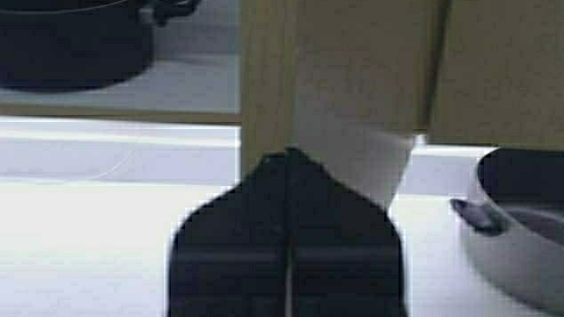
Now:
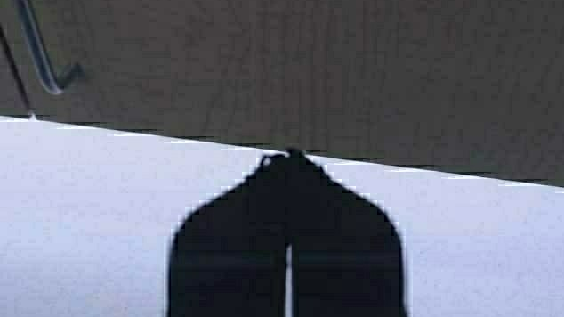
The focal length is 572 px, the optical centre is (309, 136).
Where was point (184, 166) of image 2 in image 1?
[127, 204]
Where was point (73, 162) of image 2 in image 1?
[39, 208]
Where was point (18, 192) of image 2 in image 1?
out of view
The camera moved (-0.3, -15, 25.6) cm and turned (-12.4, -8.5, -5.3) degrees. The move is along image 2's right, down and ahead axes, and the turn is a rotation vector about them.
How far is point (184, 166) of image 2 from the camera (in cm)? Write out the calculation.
In image 1: (127, 204)
Lens distortion: small
With the camera's turn undone = (127, 204) rotated by (12.4, 8.5, 5.3) degrees = (217, 67)
Parallax in y = 67 - 166 = -99 px
Pixels from centre = 67 - 136 = -69 px
Depth = (focal length * move down - pixels from centre * move ahead) / parallax = (572 * (-15) - (-69) * 25.6) / (-99) = (-8580 - (-1766.4)) / (-99) = -6813.6 / (-99) = 68.8 cm
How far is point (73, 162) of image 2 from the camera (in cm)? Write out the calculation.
In image 1: (39, 208)
Lens distortion: small
With the camera's turn undone = (39, 208) rotated by (12.4, 8.5, 5.3) degrees = (137, 63)
Parallax in y = 63 - 162 = -99 px
Pixels from centre = 63 - 136 = -73 px
Depth = (focal length * move down - pixels from centre * move ahead) / parallax = (572 * (-15) - (-73) * 25.6) / (-99) = (-8580 - (-1868.8)) / (-99) = -6711.2 / (-99) = 67.8 cm
